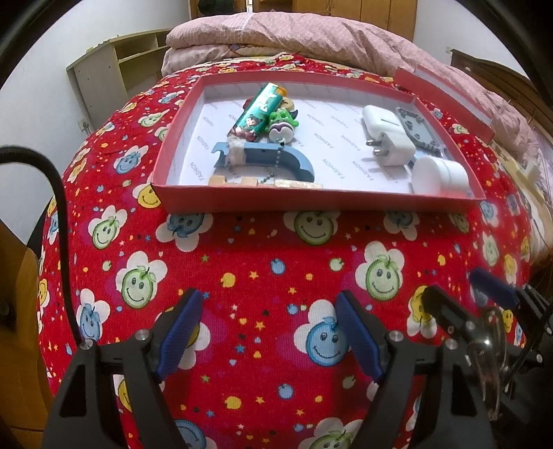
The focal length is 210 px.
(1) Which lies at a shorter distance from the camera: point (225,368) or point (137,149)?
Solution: point (225,368)
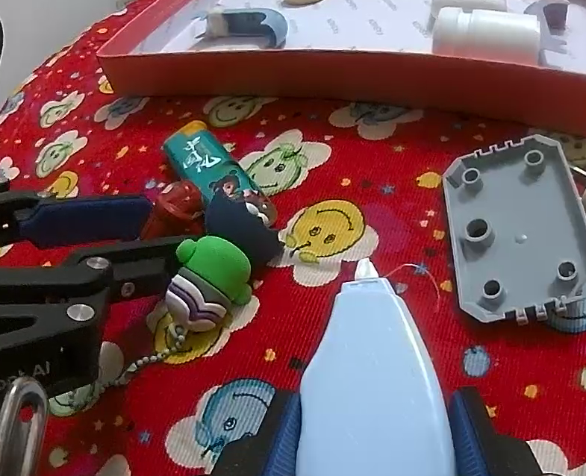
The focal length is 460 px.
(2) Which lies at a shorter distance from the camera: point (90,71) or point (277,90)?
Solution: point (277,90)
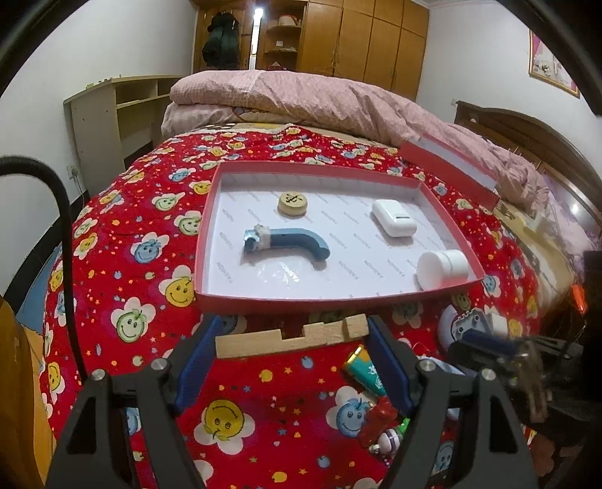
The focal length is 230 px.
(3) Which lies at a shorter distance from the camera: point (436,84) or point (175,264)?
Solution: point (175,264)
